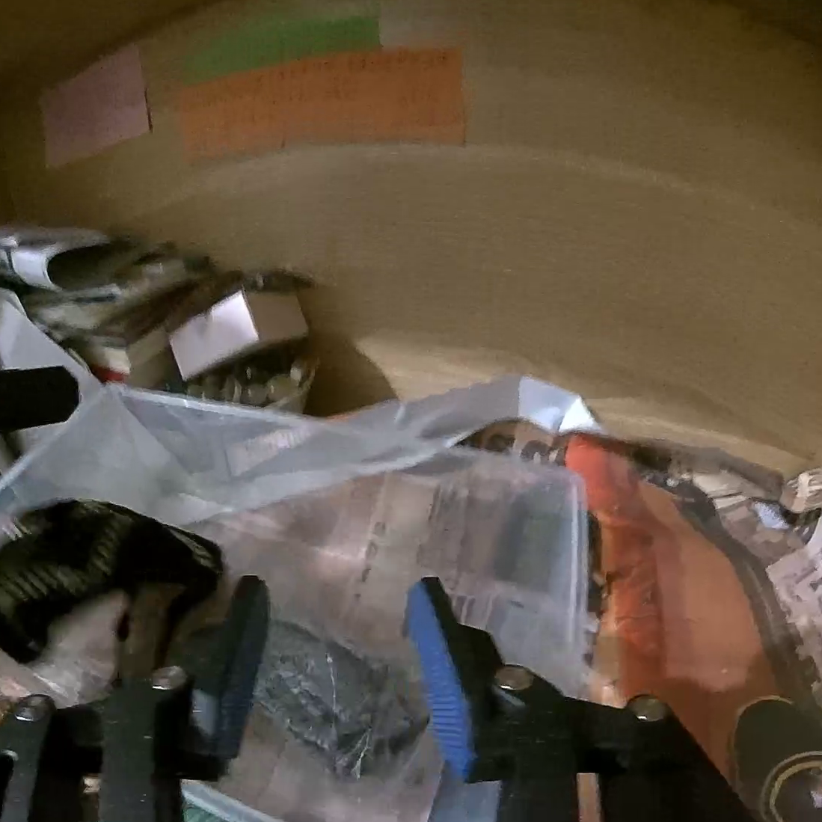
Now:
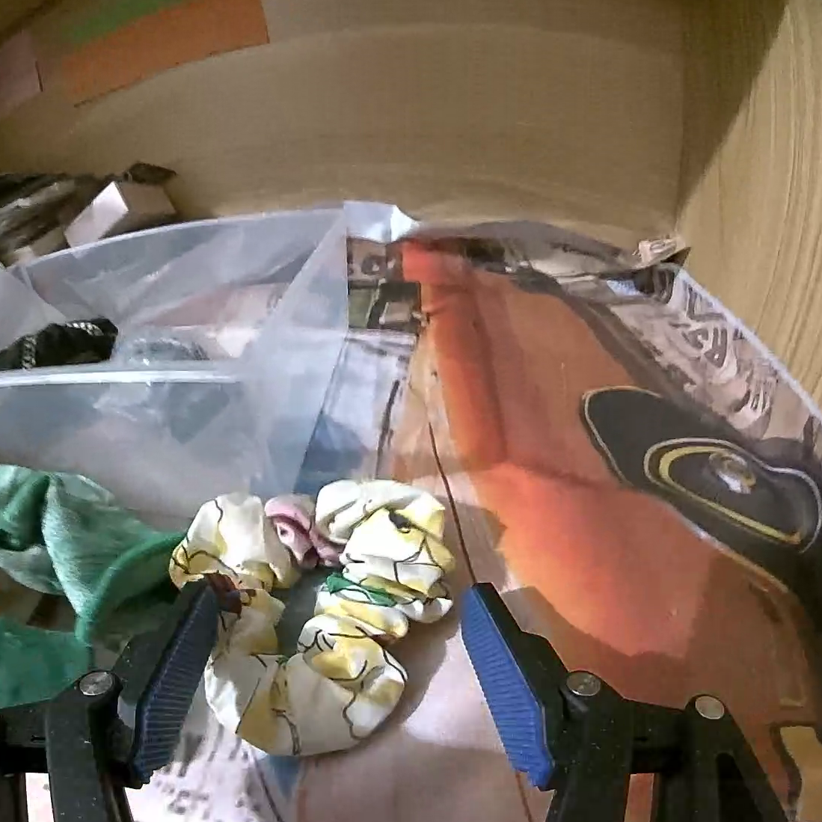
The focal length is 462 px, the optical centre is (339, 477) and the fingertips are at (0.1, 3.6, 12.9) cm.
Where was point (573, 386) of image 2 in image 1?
[729, 697]
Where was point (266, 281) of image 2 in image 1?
[423, 471]
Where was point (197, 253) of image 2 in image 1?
[344, 424]
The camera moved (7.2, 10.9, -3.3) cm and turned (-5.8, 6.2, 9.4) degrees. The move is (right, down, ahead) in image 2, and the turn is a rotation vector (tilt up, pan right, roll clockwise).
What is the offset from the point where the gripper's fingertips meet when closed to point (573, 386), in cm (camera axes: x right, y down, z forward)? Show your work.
Match in image 1: (729, 697)
Lens distortion: too large to triangulate
Depth ≈ 20.8 cm
Right of the camera ≈ 11.8 cm
Down from the camera ≈ -4.6 cm
Offset = (right, down, depth) − fingertips = (11.8, -4.6, 20.8) − (0.1, 3.6, 12.9) = (11.7, -8.2, 7.9) cm
Between the fingers? no
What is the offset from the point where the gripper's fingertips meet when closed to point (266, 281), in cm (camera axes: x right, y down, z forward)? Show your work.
Match in image 1: (423, 471)
Lens distortion: too large to triangulate
Depth ≈ 29.3 cm
Right of the camera ≈ -5.0 cm
Down from the camera ≈ -13.4 cm
Offset = (right, down, depth) − fingertips = (-5.0, -13.4, 29.3) − (0.1, 3.6, 12.9) = (-5.1, -17.0, 16.4) cm
Between the fingers? no
